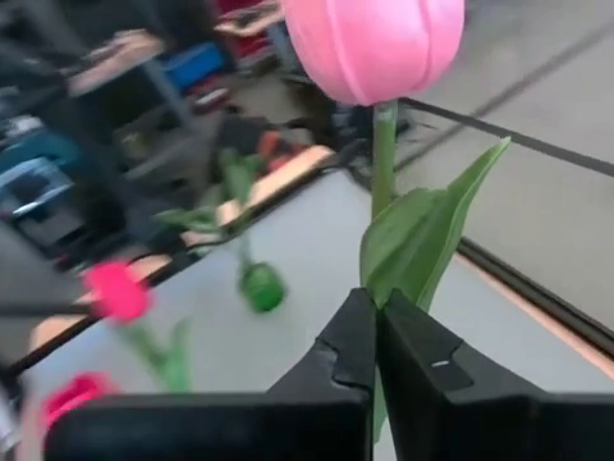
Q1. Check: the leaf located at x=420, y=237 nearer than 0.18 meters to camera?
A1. yep

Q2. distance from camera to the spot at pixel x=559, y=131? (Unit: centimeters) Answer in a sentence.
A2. The spot at pixel x=559, y=131 appears at a camera distance of 195.6 centimeters.

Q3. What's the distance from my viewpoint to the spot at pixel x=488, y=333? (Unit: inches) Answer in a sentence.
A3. The depth of the spot at pixel x=488, y=333 is 18.9 inches.

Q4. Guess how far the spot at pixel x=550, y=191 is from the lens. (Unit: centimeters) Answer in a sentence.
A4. From the lens, the spot at pixel x=550, y=191 is about 169.6 centimeters away.

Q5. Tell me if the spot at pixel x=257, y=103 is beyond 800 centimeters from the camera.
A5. nope

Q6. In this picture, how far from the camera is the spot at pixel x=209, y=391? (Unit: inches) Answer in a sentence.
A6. Measured from the camera, the spot at pixel x=209, y=391 is 23.4 inches away.

